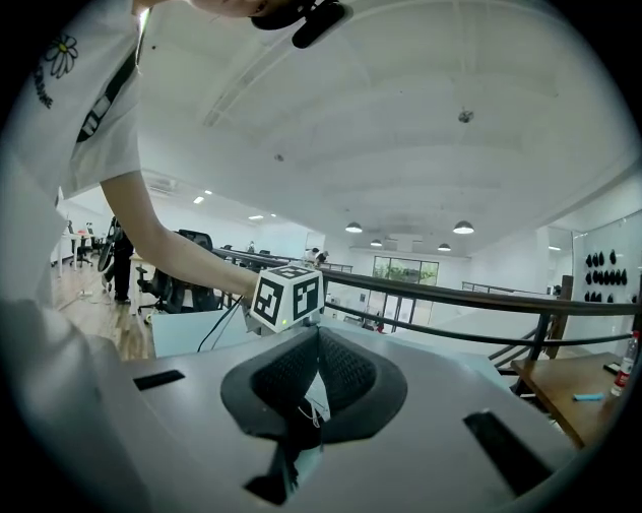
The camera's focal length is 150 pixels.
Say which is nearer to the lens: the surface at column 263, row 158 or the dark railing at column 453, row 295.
The dark railing at column 453, row 295, it seems.
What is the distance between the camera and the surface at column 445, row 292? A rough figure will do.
Close to 62 cm.
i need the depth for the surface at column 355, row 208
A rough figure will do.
Depth: 541 cm.
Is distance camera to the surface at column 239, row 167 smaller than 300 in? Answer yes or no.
yes
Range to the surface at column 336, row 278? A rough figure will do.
I'd estimate 93 cm.
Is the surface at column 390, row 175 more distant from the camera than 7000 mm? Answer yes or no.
no
